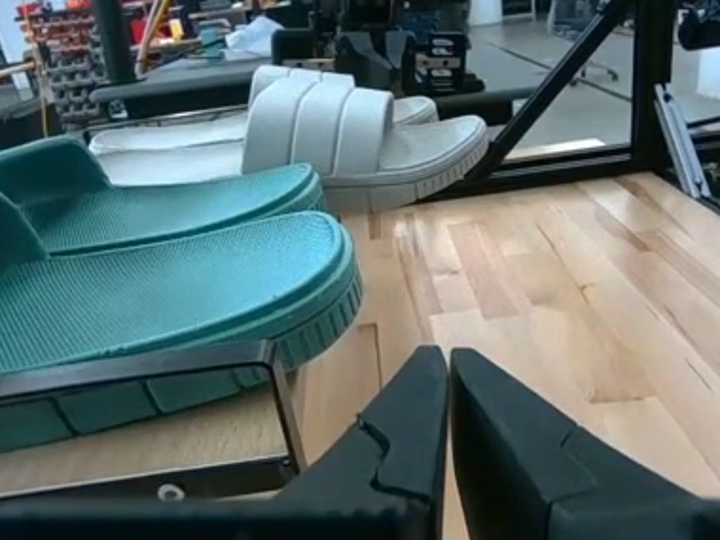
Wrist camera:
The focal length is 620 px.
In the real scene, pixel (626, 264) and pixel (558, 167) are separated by 24.0 centimetres, point to point.
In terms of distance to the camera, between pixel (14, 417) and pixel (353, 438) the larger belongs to pixel (14, 417).
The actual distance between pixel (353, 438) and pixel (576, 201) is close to 60.6 centimetres.
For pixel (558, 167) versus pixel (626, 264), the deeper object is pixel (558, 167).
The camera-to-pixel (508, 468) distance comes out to 6.8 centimetres.
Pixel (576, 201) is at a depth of 62.6 centimetres.
